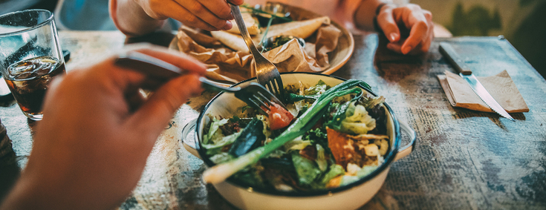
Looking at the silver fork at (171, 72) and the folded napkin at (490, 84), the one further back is the folded napkin.
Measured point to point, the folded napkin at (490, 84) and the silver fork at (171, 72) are 44.7 centimetres apart.
